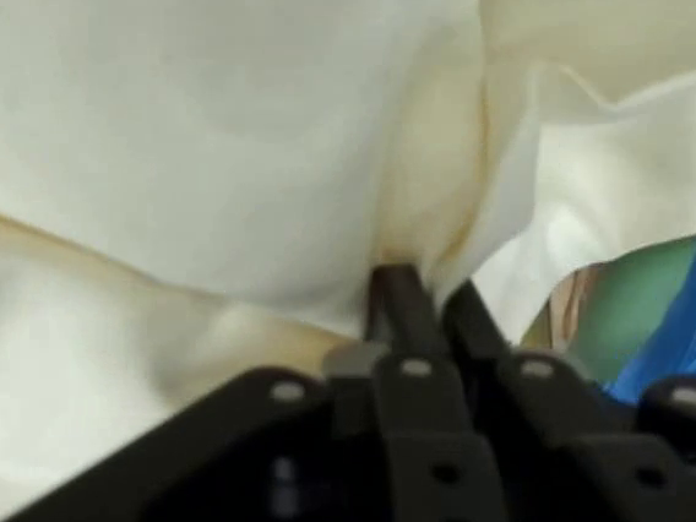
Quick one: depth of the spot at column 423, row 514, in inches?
3.6 in
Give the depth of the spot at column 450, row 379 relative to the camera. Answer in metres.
0.126 m
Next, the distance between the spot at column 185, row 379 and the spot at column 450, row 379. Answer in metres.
0.061 m
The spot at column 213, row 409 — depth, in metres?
0.113 m
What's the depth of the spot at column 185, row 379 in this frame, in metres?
0.167 m
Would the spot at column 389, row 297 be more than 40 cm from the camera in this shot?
no
